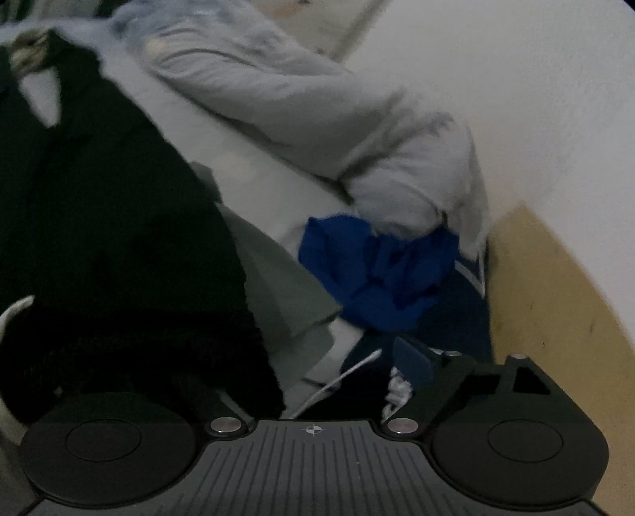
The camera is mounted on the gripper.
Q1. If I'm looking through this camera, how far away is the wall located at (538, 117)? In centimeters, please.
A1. The wall located at (538, 117) sits 88.8cm from the camera.

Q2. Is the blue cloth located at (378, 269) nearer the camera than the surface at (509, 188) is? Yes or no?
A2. yes

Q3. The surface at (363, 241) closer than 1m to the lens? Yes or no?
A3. yes

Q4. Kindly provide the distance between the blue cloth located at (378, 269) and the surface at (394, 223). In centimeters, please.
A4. Measured in 3D, the distance from the blue cloth located at (378, 269) to the surface at (394, 223) is 18.0cm.

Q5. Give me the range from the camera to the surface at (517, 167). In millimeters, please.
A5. Measured from the camera, the surface at (517, 167) is 1026mm away.

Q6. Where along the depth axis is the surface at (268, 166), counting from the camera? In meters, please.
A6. Along the camera's viewing axis, the surface at (268, 166) is 0.664m out.

